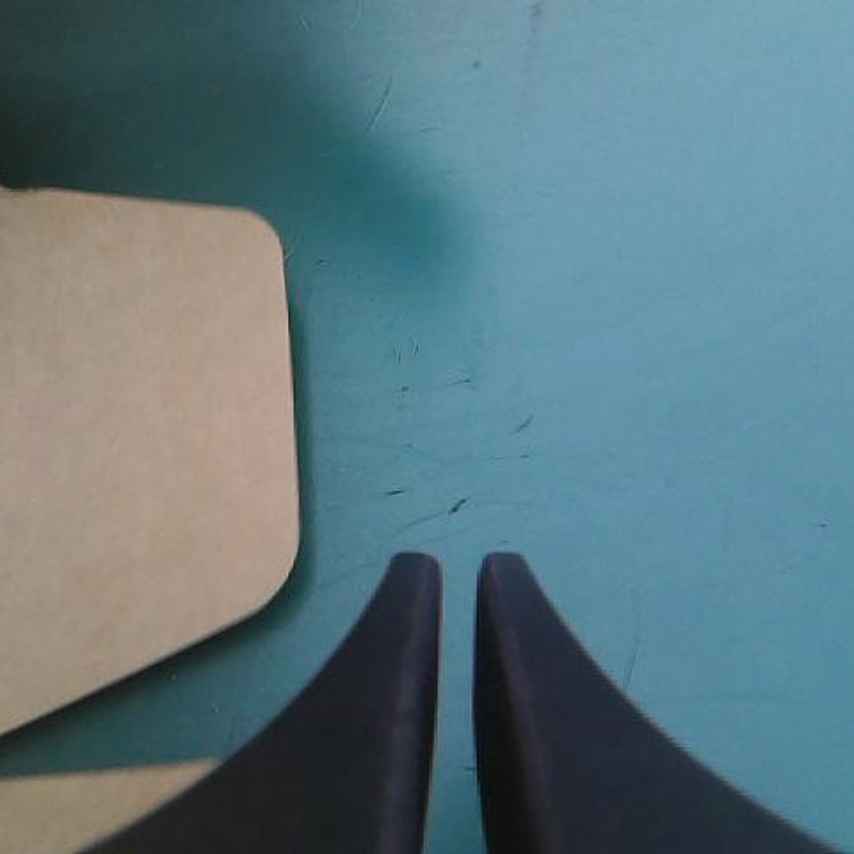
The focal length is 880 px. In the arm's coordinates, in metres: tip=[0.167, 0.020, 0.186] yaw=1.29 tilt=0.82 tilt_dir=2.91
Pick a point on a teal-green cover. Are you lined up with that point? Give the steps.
Teal-green cover: pixel (680, 267)
Where the gripper would land if it went straight down: (469, 709)
Offset right in the image ≈ 0.067 m
Offset up in the image ≈ 0.134 m
Image right, in the arm's axes = (cos(yaw), sin(yaw)) = (cos(1.29), sin(1.29)) = (0.277, 0.961)
Image up, in the arm's axes = (-sin(yaw), cos(yaw)) = (-0.961, 0.277)
Move = offset right · image right + offset up · image up = 0.067 · (0.277, 0.961) + 0.134 · (-0.961, 0.277) = (-0.110, 0.102) m
Target = tip + move = (0.167, 0.020) + (-0.110, 0.102) = (0.057, 0.122) m
Distance to move = √((-0.110)² + 0.102²) = 0.150 m
Lined up (within 0.02 m)? 0.150 ≥ 0.02, so no
